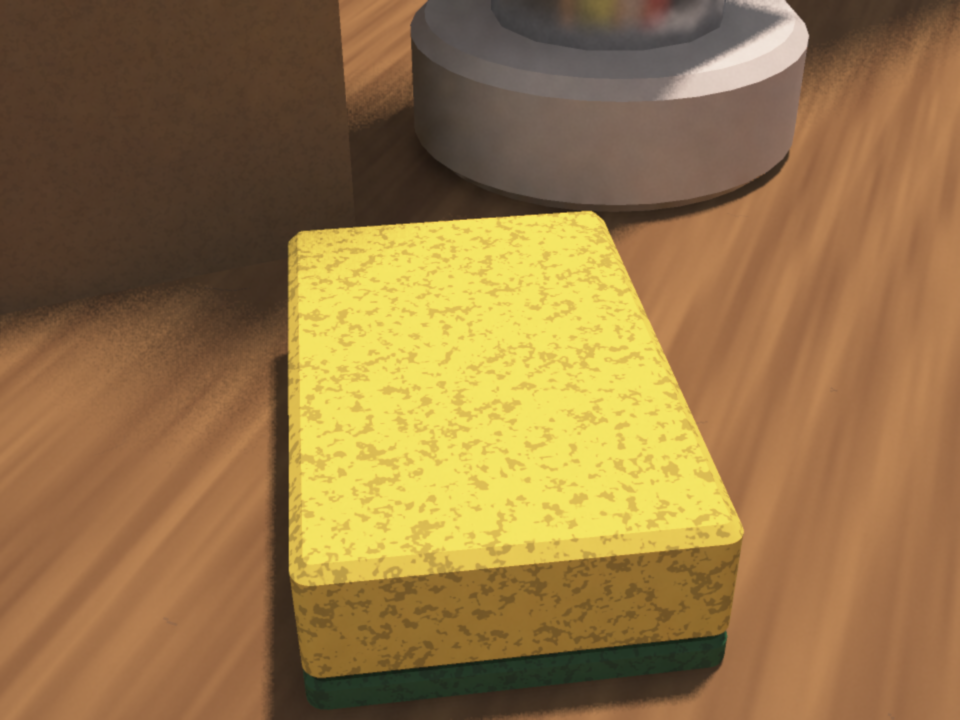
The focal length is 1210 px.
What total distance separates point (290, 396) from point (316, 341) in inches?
0.55

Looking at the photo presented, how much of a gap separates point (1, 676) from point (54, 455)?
2.10 inches

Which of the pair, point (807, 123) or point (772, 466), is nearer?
point (772, 466)

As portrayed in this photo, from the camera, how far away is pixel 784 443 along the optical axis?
0.228 m

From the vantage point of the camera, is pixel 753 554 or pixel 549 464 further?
pixel 753 554

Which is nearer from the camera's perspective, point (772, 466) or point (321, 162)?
point (772, 466)

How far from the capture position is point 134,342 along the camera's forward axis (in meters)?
0.258

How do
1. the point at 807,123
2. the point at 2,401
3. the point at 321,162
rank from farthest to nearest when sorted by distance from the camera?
1. the point at 807,123
2. the point at 321,162
3. the point at 2,401

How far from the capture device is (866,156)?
0.329 metres

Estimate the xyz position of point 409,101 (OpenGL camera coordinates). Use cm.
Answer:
(-2.1, 7.8, -36.3)

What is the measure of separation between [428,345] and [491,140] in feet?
0.358

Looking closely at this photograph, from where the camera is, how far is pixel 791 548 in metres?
0.205

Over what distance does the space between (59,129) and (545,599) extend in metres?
0.150

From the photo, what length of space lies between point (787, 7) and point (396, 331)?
17.6 centimetres

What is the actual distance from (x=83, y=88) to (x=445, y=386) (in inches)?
4.32

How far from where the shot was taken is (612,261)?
0.228 meters

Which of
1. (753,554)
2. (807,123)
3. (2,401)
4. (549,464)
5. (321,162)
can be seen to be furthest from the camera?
(807,123)

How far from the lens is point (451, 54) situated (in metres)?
0.302

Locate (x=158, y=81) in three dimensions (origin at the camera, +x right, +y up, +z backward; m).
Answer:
(-0.067, 0.058, -0.253)

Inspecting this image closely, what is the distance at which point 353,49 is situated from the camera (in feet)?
1.311

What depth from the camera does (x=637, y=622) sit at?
0.174 m

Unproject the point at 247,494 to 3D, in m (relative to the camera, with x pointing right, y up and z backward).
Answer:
(-0.042, -0.024, -0.217)

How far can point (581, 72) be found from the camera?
0.945ft
